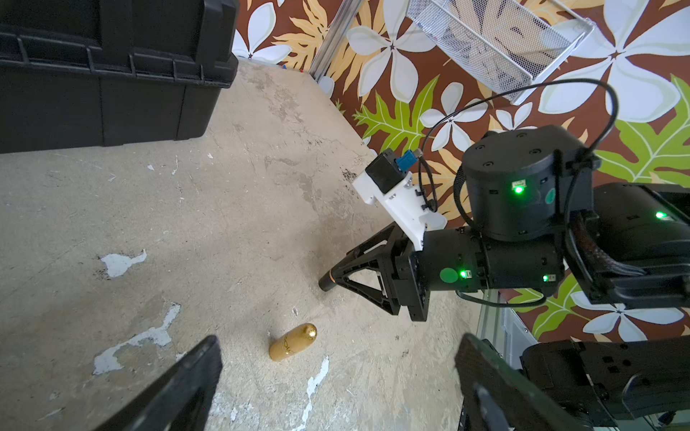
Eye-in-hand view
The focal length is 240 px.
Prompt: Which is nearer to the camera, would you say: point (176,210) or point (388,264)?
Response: point (388,264)

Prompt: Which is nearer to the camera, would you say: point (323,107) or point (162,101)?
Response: point (162,101)

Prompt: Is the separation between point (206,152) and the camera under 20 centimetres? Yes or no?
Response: no

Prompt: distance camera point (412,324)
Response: roughly 38.1 centimetres

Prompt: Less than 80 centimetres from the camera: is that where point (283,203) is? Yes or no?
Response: yes

